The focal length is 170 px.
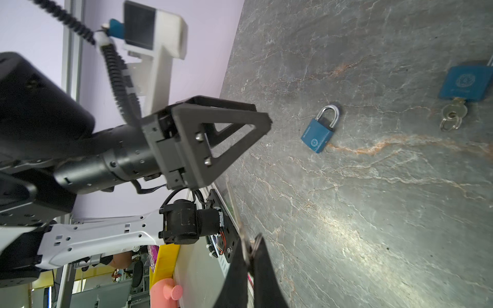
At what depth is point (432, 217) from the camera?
15.4cm

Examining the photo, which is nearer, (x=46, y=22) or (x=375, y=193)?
(x=375, y=193)

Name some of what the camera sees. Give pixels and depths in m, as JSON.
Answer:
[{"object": "key", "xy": [251, 249], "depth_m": 0.080}]

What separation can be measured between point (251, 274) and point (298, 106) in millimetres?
268

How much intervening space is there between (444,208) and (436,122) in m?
0.072

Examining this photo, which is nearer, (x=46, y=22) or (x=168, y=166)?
(x=168, y=166)

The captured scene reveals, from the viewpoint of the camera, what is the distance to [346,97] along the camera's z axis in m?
0.230

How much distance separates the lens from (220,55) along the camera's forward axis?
23.21 inches

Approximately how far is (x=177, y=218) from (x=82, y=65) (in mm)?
460

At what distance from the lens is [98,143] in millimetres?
160

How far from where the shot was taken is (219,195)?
1.668 feet

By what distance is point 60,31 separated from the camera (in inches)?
16.25

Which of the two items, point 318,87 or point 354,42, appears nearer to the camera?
point 354,42

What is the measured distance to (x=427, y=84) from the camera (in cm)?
16.7

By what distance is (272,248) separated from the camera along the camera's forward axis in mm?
309

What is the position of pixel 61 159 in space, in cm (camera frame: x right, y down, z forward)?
(-16.6, 0.9, 15.2)

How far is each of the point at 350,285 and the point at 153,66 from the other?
29.8 centimetres

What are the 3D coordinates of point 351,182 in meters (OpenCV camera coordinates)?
(0.126, 0.040, 0.213)
